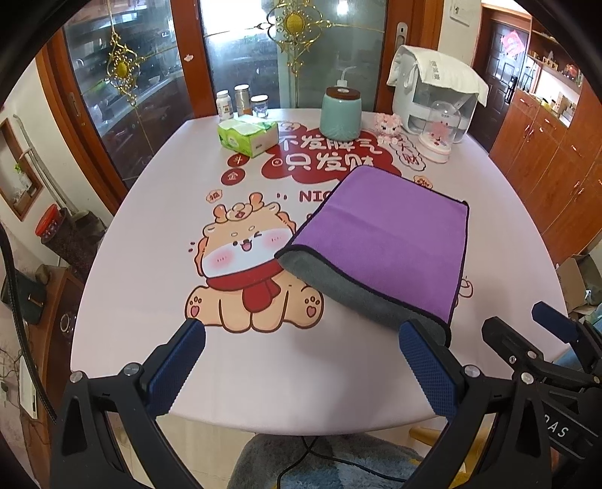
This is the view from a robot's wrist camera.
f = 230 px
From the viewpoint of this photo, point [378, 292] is 32.0cm away.
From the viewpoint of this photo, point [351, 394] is 25.5cm away.
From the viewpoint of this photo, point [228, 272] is 35.5cm away.
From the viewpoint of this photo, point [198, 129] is 64.5cm away.
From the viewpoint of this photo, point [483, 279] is 33.5cm away.
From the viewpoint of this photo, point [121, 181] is 96.2cm away.
